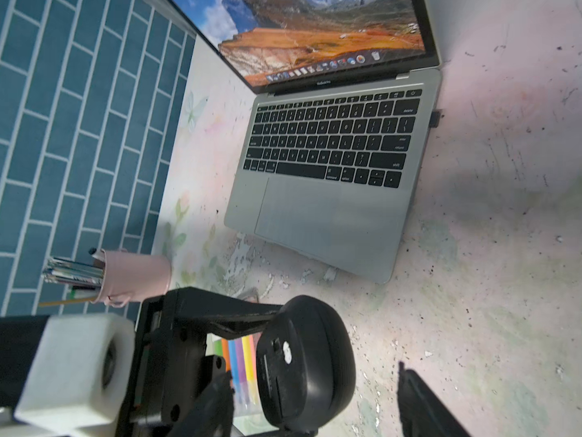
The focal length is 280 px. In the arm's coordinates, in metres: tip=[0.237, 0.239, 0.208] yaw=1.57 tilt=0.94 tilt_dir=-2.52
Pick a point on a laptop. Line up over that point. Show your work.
Laptop: pixel (331, 226)
Where the gripper would land: (451, 334)
Offset right in the picture ≈ -0.116 m
Offset up in the picture ≈ 0.107 m
Picture right, in the arm's axes = (cos(yaw), sin(yaw)) = (cos(1.57), sin(1.57)) = (0.001, 1.000)
Picture up, in the arm's axes = (-sin(yaw), cos(yaw)) = (-1.000, 0.001)
Move = offset right * picture right + offset up * picture up = -0.116 * (0.001, 1.000) + 0.107 * (-1.000, 0.001) = (-0.107, -0.116) m
New position = tip + move = (0.237, 0.239) + (-0.107, -0.116) = (0.130, 0.123) m
Length of the move = sqrt((-0.107)^2 + (-0.116)^2) = 0.158 m
Lined up before moving (within 0.02 m)? 0.158 >= 0.02, so no
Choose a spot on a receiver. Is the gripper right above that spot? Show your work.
Receiver: pixel (437, 119)
Where the gripper would land: (451, 334)
Offset right in the picture ≈ 0.012 m, ignoring height (the point only appears left of the landing spot because of the viewpoint)
Offset up in the picture ≈ 0.194 m
Picture right, in the arm's axes = (cos(yaw), sin(yaw)) = (cos(1.57), sin(1.57)) = (0.001, 1.000)
Picture up, in the arm's axes = (-sin(yaw), cos(yaw)) = (-1.000, 0.001)
Move = offset right * picture right + offset up * picture up = 0.012 * (0.001, 1.000) + 0.194 * (-1.000, 0.001) = (-0.194, 0.012) m
New position = tip + move = (0.237, 0.239) + (-0.194, 0.012) = (0.043, 0.251) m
Length of the move = sqrt((-0.194)^2 + 0.012^2) = 0.194 m
Lined up (within 0.02 m)? 0.194 >= 0.02, so no
